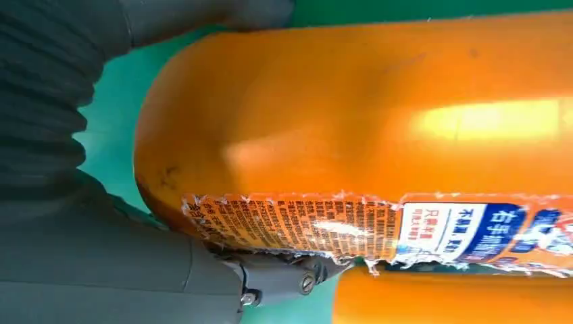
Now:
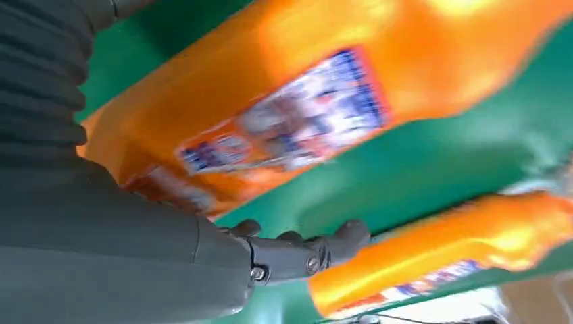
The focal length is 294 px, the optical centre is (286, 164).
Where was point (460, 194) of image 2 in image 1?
out of view
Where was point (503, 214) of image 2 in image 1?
out of view
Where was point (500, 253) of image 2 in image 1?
out of view
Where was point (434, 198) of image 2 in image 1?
out of view
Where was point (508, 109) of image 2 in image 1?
out of view
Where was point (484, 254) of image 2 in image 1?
out of view
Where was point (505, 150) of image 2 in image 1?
out of view
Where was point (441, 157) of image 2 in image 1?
out of view
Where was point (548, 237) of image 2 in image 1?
out of view
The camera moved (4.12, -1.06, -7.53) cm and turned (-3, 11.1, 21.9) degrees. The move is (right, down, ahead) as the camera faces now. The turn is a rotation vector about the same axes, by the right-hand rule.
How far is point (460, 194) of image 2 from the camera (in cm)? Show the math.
Match in image 1: out of view, so can't triangulate
Depth: about 31.4 cm
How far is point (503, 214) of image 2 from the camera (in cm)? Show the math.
Match in image 1: out of view, so can't triangulate
Depth: about 27.5 cm
